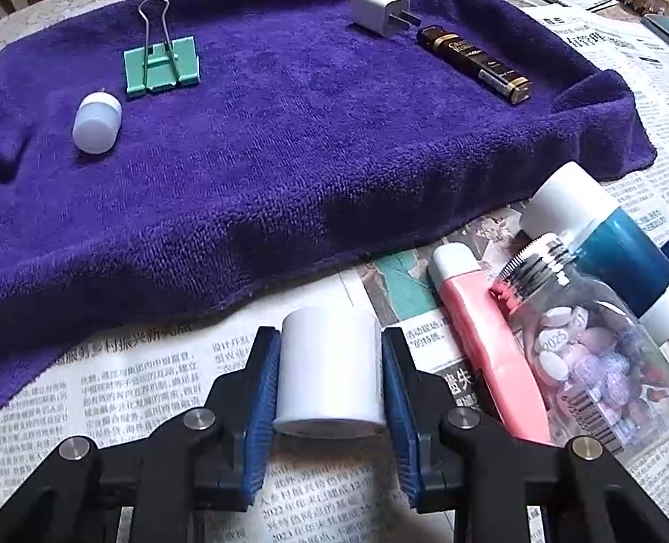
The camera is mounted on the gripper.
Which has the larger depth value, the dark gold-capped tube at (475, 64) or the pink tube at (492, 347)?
That's the dark gold-capped tube.
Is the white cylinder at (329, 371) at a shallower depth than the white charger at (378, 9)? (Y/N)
Y
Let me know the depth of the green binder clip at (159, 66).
Roughly 19.1 cm from the viewpoint.
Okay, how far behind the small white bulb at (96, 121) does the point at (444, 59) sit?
Depth difference is 6.9 cm.
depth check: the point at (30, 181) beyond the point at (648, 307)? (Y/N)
Y
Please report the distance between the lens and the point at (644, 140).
Roughly 19.7 cm.
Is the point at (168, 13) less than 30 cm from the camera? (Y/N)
Y
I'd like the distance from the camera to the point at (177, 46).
It's roughly 19.0 cm from the lens.
